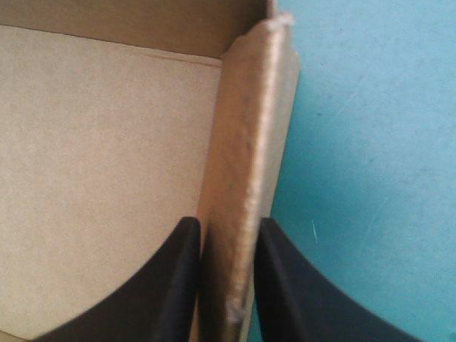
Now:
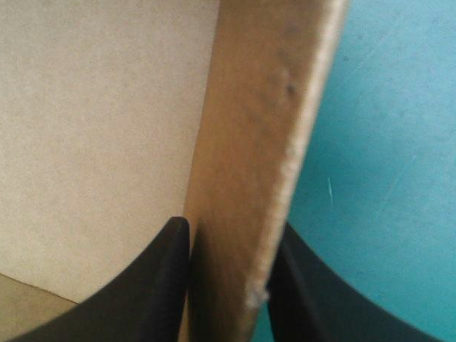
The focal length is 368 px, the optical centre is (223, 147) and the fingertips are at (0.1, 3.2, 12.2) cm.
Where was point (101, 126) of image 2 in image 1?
[97, 178]
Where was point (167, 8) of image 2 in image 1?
[155, 73]
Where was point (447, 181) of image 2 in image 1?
[417, 221]
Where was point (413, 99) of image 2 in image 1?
[379, 148]
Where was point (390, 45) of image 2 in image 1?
[356, 102]
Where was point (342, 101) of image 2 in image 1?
[320, 150]
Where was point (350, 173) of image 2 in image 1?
[331, 214]
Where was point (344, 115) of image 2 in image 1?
[322, 163]
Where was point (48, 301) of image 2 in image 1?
out of view
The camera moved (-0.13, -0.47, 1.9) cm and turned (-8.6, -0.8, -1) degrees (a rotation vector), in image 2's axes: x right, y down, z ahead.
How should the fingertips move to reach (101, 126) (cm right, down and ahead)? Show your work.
Same point in image 1: (97, 178)
Lens distortion: small
Corrected for the turn = (97, 178) rotated by (8.6, 0.8, 1) degrees = (103, 120)
Shift in y = 120 - 126 = -6 px, too small to triangulate
Estimated depth ≈ 18.4 cm
Right of the camera = (x - centre x) * depth / focal length = (101 - 223) * 18.4 / 368 = -6.1 cm
Down from the camera = (y - centre y) * depth / focal length = (126 - 147) * 18.4 / 368 = -1.1 cm
From the fingertips = (right, down, depth) - fingertips = (-6.1, -1.1, 18.4) - (0.1, 3.2, 12.2) = (-6.2, -4.3, 6.2) cm
Between the fingers? no
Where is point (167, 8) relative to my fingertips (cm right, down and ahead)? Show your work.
Same point in image 1: (155, 73)
Lens distortion: small
Corrected for the turn = (155, 73) rotated by (8.6, 0.8, 1) degrees = (159, 12)
Shift in x = 159 - 167 = -8 px, too small to triangulate
Estimated depth ≈ 16.4 cm
Right of the camera = (x - centre x) * depth / focal length = (167 - 223) * 16.4 / 368 = -2.5 cm
Down from the camera = (y - centre y) * depth / focal length = (8 - 147) * 16.4 / 368 = -6.2 cm
From the fingertips = (right, down, depth) - fingertips = (-2.5, -6.2, 16.4) - (0.1, 3.2, 12.2) = (-2.6, -9.4, 4.2) cm
Between the fingers? no
